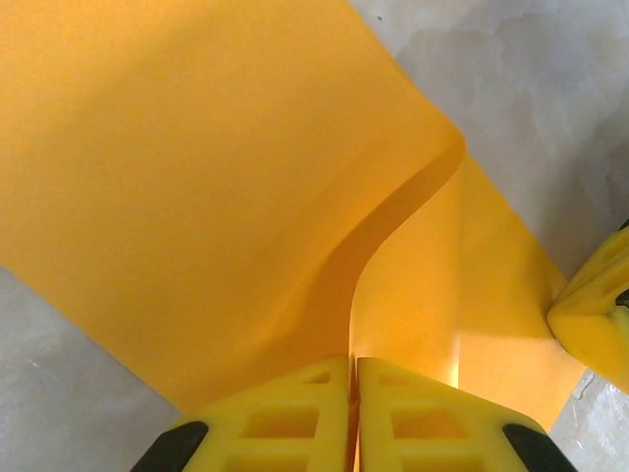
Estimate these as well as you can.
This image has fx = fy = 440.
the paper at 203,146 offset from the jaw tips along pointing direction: 2.8 cm
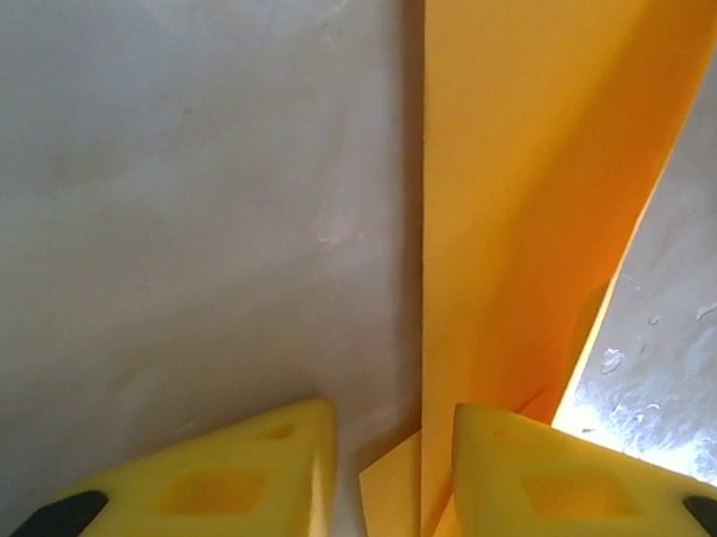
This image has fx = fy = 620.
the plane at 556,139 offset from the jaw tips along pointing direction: 2.9 cm
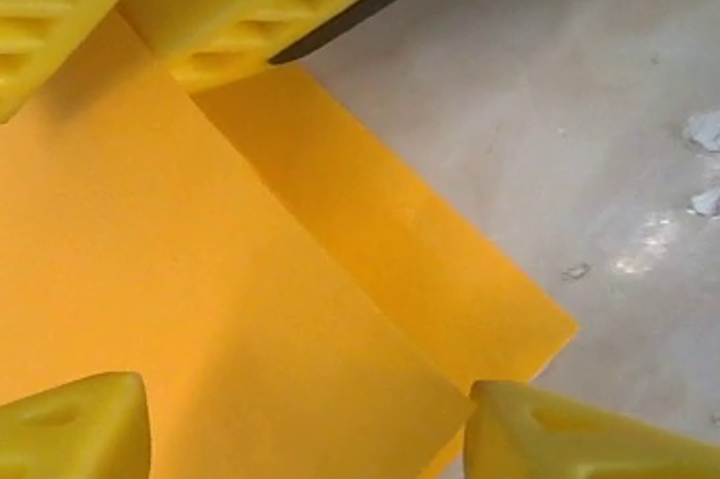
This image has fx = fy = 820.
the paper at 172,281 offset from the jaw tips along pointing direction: 2.0 cm
